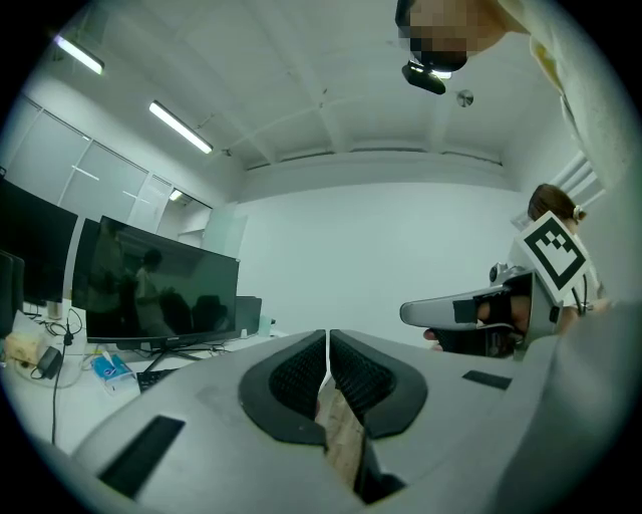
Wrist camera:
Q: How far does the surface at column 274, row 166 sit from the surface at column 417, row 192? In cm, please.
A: I get 282.1 cm.
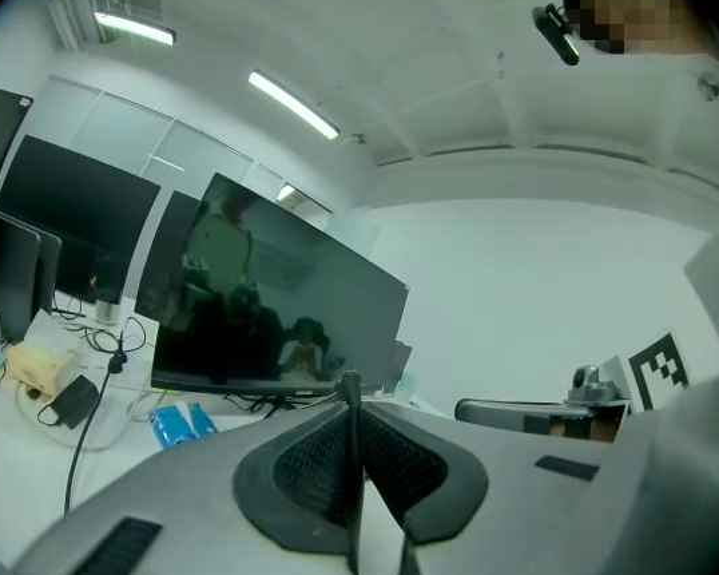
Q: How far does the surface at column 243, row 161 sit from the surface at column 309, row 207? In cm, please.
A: I get 114.4 cm.
